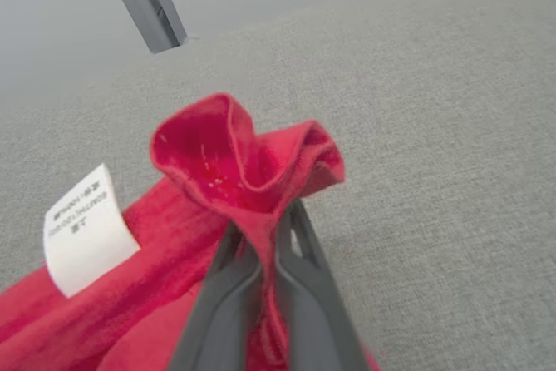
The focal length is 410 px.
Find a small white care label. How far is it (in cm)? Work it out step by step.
Location: (91, 243)
Edges: (45, 258), (118, 208)
Apparent size = √((118 − 45)² + (258 − 208)²) = 88 px
Actual size ≈ 2.4 cm
Depth = focal length × actual size / apparent size = 410 × 2.4 / 88 = 11.2 cm
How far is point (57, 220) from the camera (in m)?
0.118
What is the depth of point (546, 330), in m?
0.133
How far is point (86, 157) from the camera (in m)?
0.263
